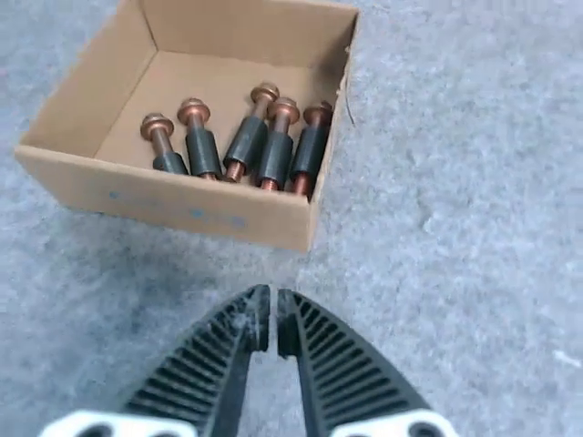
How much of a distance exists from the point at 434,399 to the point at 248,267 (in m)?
0.111

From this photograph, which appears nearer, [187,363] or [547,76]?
[187,363]

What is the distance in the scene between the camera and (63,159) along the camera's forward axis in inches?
7.78

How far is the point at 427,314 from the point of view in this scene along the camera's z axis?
0.675ft

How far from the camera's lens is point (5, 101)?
294mm

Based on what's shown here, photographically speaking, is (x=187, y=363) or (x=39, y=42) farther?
(x=39, y=42)

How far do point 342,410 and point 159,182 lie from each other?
0.477 feet

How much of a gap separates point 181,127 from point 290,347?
0.655 ft

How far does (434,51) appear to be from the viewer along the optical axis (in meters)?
0.304

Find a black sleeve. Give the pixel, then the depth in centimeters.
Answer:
[273,157], 23.8 centimeters

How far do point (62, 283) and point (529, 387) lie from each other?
23.8 cm

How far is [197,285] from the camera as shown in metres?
0.218

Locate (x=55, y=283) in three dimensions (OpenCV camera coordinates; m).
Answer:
(-0.133, 0.035, 0.221)

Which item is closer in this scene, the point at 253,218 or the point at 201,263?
the point at 253,218

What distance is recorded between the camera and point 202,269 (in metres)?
0.223

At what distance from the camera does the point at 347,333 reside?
103 mm

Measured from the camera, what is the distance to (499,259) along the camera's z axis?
0.720 ft

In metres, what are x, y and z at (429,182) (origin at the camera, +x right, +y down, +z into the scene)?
(0.076, -0.022, 0.245)
